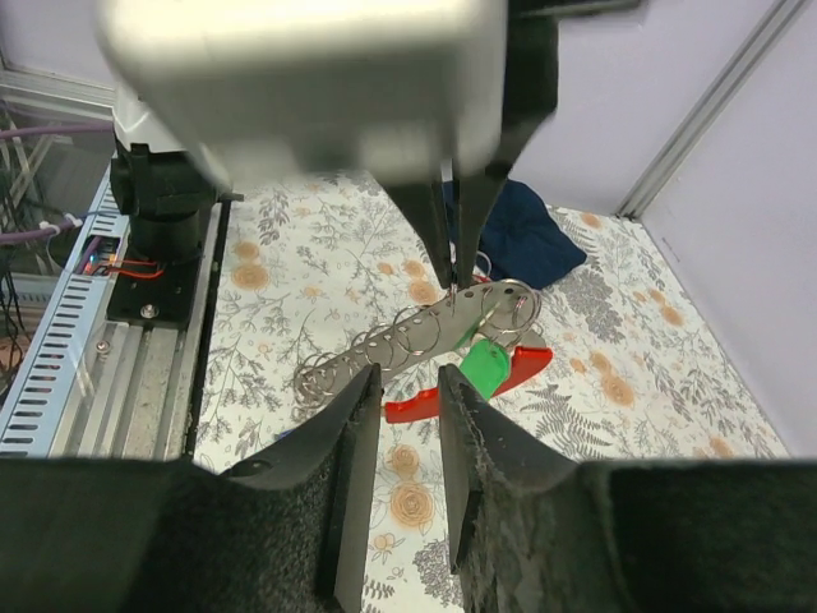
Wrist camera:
**Where's the red-tagged key seen at (529, 360) relative to the claw, left or right? Reply in plain English.**
Relative to the gripper, the red-tagged key seen at (529, 360) is on the right.

**Along the line the hand is pointing, how far ahead of the fingertips does the red-tagged key seen at (529, 360) lie? Reply in plain English.**
The red-tagged key seen at (529, 360) lies ahead of the gripper tips, along the gripper axis, by 2.3 in.

